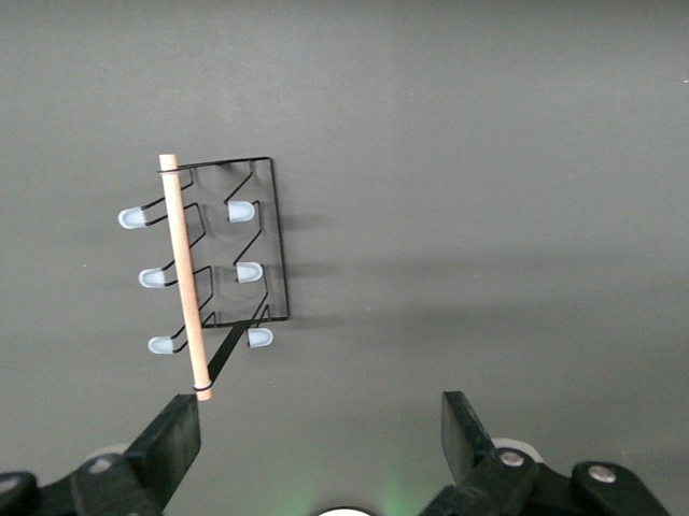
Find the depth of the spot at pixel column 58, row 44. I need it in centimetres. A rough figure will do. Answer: About 51 centimeters.
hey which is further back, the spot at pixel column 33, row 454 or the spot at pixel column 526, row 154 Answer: The spot at pixel column 33, row 454.
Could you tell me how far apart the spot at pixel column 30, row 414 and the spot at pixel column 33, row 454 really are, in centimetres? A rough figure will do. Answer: About 7 centimeters.
